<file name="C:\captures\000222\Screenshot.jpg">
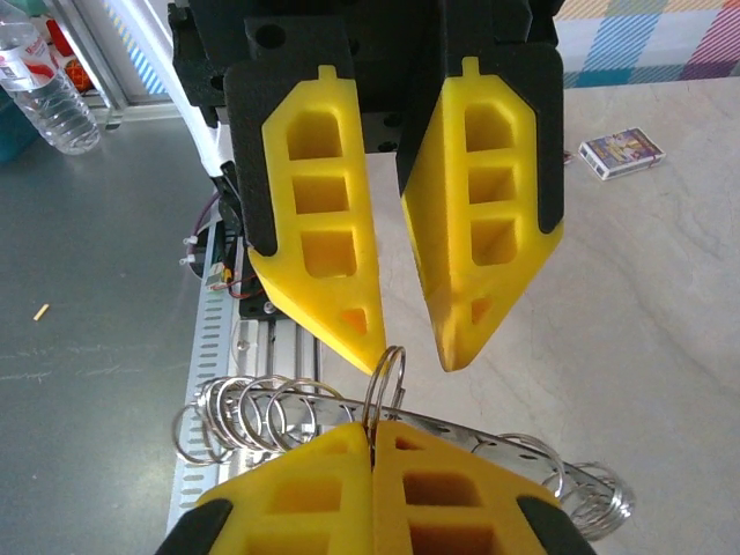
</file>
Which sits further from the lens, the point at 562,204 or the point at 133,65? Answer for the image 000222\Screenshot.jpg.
The point at 133,65
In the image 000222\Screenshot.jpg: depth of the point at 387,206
22.7 inches
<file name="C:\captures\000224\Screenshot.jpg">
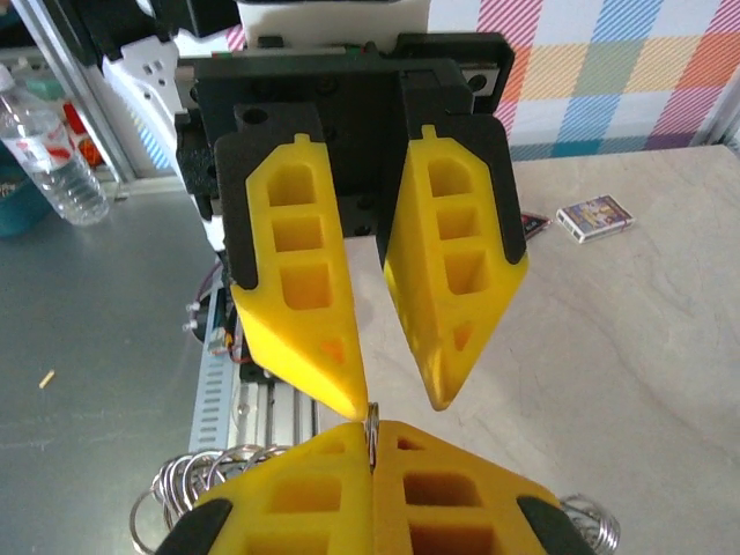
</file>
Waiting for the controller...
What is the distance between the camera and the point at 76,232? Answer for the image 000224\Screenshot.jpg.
26.4 inches
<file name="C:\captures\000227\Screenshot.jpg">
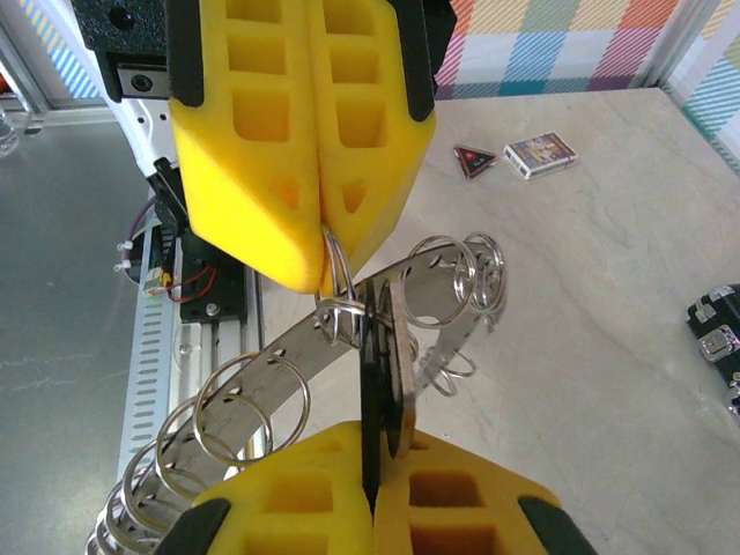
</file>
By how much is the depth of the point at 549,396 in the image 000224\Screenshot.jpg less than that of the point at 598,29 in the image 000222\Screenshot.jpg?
7.0 inches
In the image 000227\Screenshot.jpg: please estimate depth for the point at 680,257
22.8 inches
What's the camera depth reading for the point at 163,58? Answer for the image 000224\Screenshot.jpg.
16.1 inches
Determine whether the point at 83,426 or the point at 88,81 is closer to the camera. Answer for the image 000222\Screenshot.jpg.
The point at 83,426
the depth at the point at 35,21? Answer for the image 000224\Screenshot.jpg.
21.9 inches
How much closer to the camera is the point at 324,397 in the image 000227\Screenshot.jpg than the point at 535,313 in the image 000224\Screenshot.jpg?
4.5 inches
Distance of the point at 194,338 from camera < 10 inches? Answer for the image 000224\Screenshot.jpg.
Nope
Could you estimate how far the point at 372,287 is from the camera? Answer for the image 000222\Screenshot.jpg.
3.8 inches
